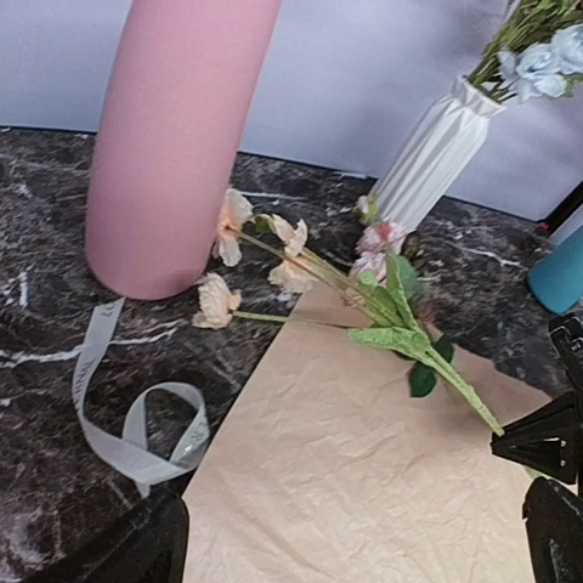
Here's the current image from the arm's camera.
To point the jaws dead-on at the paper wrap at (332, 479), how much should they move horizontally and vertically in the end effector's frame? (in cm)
1.7 cm left; 19.0 cm down

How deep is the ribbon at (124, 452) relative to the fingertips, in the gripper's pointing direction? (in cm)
roughly 11.9 cm

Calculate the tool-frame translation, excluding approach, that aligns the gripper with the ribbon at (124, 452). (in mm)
160 mm left; 116 mm down

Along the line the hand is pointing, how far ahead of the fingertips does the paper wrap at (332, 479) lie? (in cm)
roughly 17.4 cm

